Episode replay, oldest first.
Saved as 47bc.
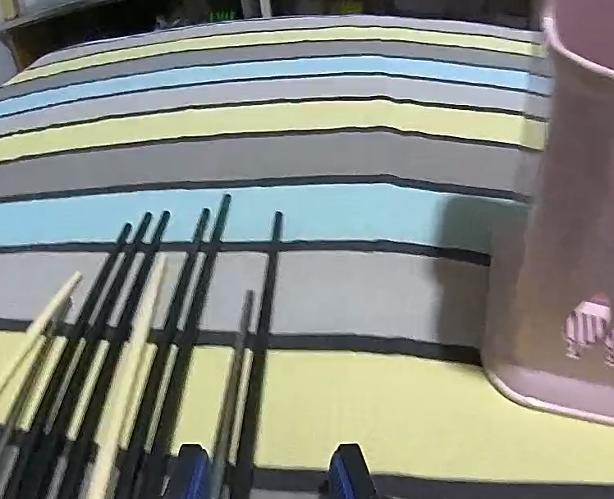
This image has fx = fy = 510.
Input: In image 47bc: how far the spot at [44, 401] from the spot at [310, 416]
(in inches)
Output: 4.0 inches
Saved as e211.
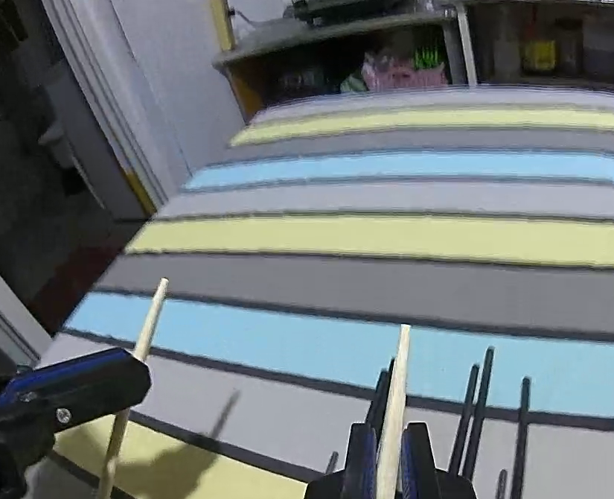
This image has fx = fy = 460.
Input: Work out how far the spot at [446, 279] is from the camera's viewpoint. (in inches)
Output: 10.9 inches
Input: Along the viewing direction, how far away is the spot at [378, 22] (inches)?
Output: 42.7 inches
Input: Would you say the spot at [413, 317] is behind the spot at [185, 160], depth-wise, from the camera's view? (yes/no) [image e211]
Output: no
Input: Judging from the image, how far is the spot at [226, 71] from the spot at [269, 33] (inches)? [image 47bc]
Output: 4.9 inches
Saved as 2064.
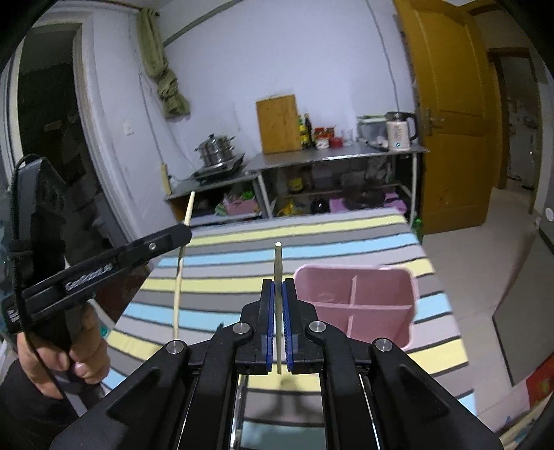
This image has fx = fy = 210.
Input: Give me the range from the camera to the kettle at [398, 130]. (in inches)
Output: 39.2 inches
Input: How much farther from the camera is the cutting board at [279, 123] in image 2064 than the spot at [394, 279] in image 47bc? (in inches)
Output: 49.8 inches
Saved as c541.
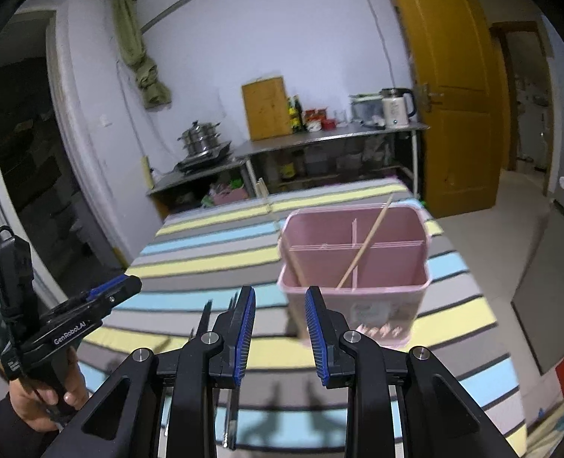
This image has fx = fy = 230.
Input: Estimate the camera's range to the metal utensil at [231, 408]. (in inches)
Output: 8.2 inches
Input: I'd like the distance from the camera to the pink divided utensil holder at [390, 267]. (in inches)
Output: 8.7 inches
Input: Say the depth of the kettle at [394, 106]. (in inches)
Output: 41.1 inches
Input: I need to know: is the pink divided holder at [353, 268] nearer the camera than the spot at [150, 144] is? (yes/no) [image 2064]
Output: yes
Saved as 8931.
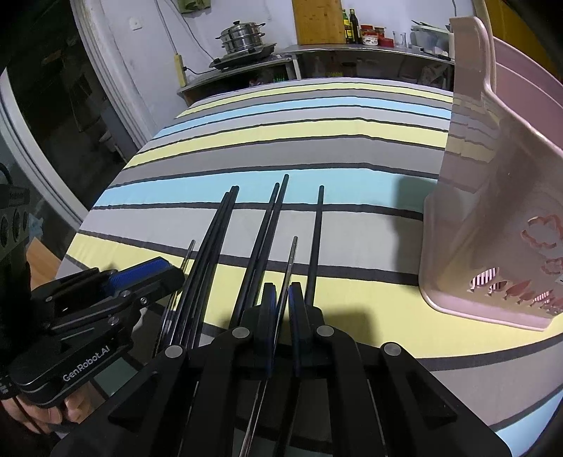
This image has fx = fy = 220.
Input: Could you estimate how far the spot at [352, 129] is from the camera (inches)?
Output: 8.8 inches
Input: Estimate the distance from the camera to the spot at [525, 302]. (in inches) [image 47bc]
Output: 5.5 inches
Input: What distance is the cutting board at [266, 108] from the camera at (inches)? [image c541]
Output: 58.4 inches
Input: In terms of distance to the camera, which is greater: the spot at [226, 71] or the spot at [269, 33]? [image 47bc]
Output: the spot at [269, 33]
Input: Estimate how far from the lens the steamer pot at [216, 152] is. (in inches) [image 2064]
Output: 54.5 inches
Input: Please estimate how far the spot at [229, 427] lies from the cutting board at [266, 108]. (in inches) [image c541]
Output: 66.5 inches
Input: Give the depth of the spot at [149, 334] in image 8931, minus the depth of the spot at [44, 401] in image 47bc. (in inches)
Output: -1.4 inches
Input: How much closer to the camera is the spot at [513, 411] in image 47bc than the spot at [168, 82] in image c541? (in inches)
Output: 49.5 inches
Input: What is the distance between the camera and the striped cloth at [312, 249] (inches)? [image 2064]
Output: 20.6 inches
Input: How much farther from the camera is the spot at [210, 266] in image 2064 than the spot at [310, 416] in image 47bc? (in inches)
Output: 15.8 inches
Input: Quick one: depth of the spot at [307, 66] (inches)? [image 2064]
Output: 48.3 inches
